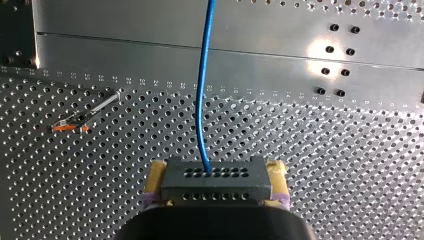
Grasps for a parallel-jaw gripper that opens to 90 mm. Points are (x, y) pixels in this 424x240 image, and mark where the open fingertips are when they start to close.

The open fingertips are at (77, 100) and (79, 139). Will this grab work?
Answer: Yes

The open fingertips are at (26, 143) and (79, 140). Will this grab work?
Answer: No

